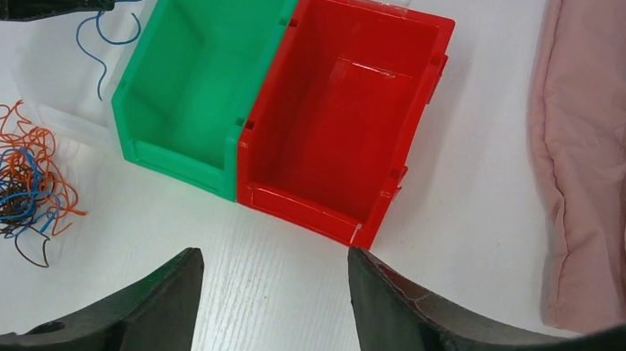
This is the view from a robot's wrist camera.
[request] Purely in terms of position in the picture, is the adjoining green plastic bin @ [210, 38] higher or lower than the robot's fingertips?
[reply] higher
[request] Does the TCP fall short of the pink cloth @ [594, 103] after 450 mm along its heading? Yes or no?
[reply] no
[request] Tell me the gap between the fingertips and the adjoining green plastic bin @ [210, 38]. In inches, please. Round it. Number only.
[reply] 13
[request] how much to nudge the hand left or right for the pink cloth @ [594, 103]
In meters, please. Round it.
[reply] 0.26 to the right
